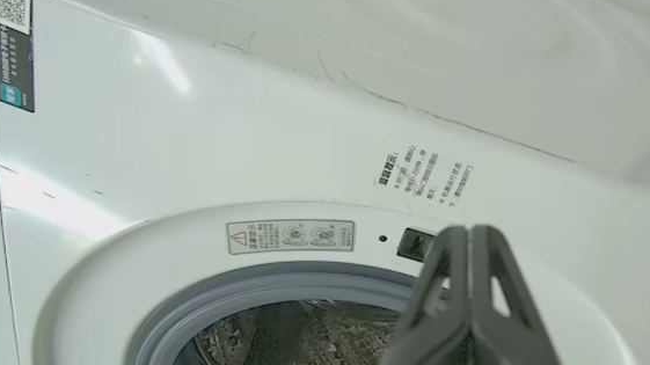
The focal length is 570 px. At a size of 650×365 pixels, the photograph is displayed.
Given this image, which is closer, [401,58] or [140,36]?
[140,36]

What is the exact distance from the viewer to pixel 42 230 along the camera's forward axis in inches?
15.48

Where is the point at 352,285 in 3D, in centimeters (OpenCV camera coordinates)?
(1.9, 7.1, 39.7)

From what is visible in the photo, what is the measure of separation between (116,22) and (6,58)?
0.066 meters

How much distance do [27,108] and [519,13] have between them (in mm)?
403

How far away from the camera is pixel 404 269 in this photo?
1.258ft

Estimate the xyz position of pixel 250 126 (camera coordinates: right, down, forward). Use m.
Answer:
(-0.037, -0.029, 0.320)

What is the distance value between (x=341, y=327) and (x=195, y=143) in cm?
58.2

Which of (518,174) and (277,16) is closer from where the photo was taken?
(518,174)

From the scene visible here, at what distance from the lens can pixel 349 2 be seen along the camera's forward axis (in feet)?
1.316

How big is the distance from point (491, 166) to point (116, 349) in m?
0.330

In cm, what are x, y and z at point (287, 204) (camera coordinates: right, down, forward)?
(-2.2, 1.4, 36.8)

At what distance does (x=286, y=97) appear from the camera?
0.306m

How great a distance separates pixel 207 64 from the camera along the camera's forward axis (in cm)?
30.6

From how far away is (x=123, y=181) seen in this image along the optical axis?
0.357 metres

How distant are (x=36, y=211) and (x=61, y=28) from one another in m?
0.125

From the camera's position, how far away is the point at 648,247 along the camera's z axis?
31.4 centimetres

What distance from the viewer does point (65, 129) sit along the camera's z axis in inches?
13.60

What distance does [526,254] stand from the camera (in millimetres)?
332

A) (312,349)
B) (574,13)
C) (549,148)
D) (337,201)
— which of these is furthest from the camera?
(312,349)

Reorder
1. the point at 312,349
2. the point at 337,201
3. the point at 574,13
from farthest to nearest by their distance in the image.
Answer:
the point at 312,349, the point at 574,13, the point at 337,201

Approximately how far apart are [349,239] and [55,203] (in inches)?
6.75

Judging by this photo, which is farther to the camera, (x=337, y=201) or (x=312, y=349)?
(x=312, y=349)
